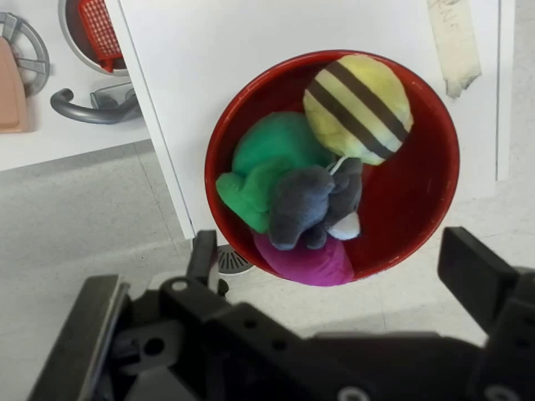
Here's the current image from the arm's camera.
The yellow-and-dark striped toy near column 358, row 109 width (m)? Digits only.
0.049
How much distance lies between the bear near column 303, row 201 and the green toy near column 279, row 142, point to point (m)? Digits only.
0.048
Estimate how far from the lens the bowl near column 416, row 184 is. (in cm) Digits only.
28.2
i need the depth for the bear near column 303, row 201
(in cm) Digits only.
21.7
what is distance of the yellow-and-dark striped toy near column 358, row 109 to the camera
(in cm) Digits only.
19.7
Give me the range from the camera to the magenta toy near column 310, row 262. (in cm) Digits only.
24.8
